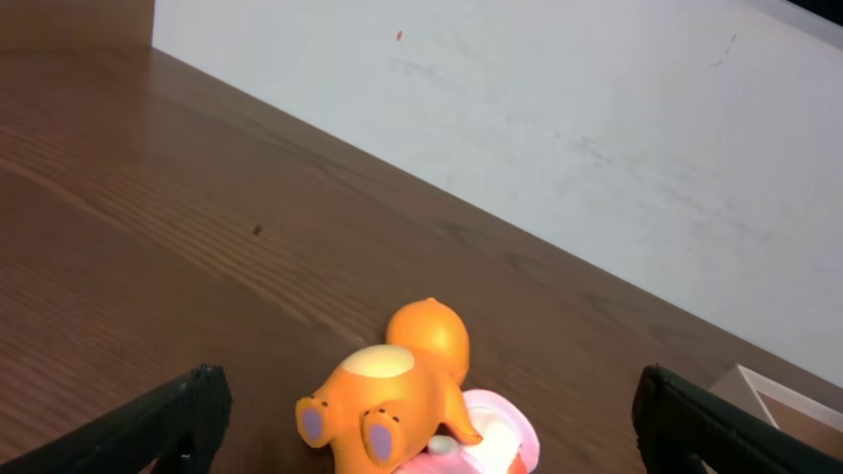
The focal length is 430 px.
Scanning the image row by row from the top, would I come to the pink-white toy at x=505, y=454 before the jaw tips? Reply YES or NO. NO
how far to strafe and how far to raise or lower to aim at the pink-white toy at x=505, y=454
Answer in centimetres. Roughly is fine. right 5; down 14
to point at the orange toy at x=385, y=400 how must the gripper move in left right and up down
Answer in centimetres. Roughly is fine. left 2; down 9
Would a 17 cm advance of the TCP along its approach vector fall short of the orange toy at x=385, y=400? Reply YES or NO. NO
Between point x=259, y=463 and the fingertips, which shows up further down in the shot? point x=259, y=463
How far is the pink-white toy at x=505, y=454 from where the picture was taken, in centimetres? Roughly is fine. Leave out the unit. 24
